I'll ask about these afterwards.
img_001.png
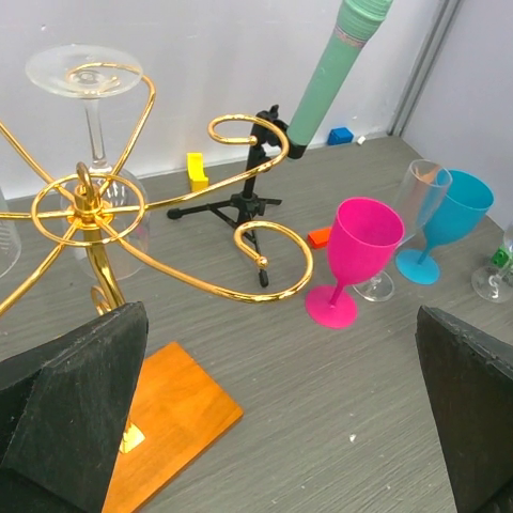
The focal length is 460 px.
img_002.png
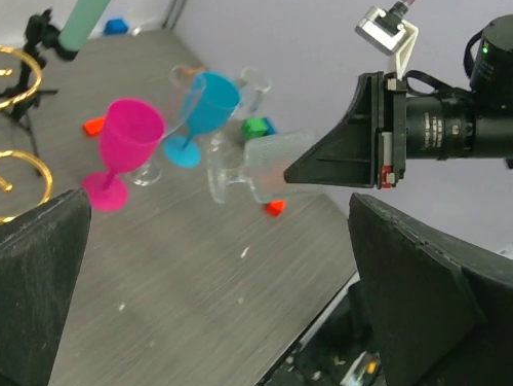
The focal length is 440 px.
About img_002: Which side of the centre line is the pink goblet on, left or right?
left
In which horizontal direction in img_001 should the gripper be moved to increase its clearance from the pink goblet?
left
